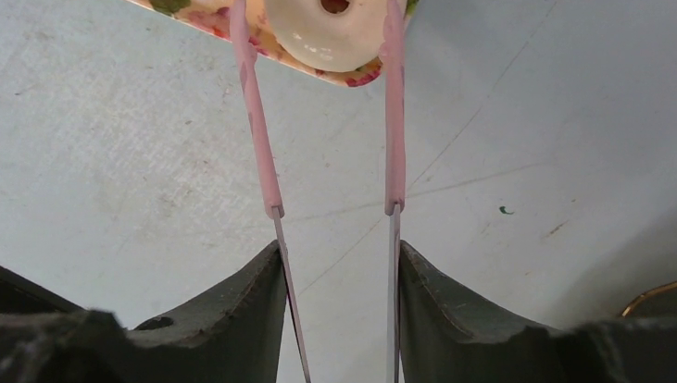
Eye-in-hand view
spatial distance the surface at 658,102 to the surface at 231,352: 313 mm.
the surface at 545,163/the surface at 231,352 closer to camera: The surface at 231,352.
depth reading for the surface at 534,37: 237 mm.
